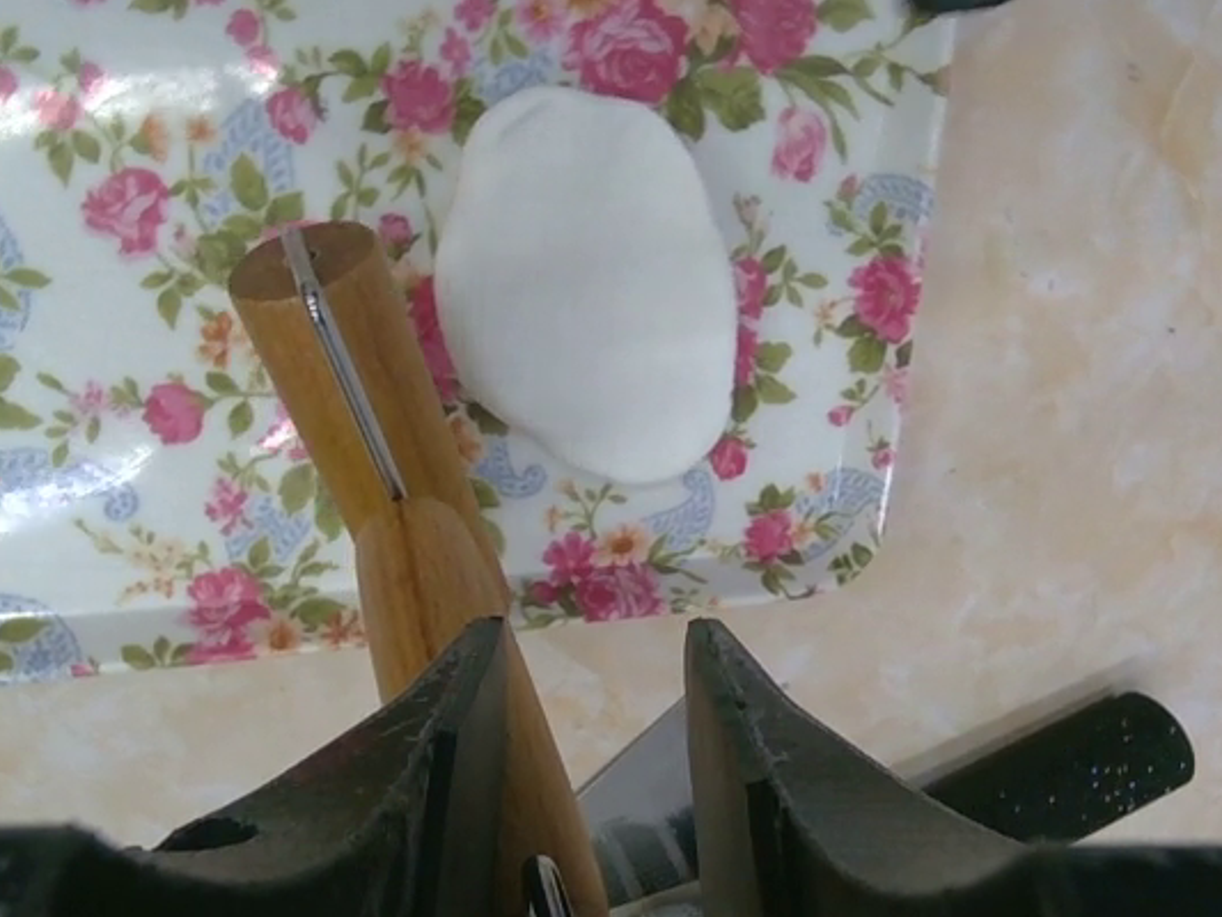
gripper aperture needed for the dumpling wrapper at [588, 317]?
a: 78 millimeters
b: 42 millimeters
Answer:
a
From where this photo was taken, how far away is the dumpling wrapper at [588, 317]?
a: 152 millimeters
b: 91 millimeters
c: 432 millimeters
d: 257 millimeters
Answer:
d
Distance of the rolling pin at [372, 427] from the lens?
a: 287 millimeters
b: 186 millimeters
c: 121 millimeters
Answer:
b
